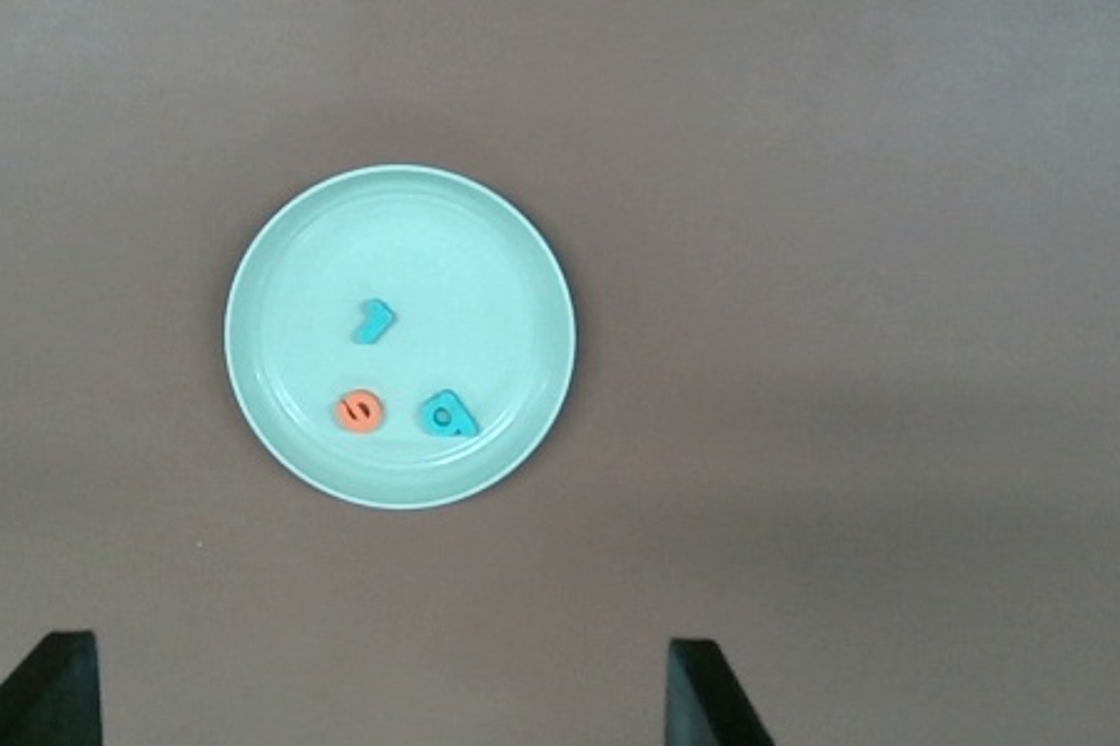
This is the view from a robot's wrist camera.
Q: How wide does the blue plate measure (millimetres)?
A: 200
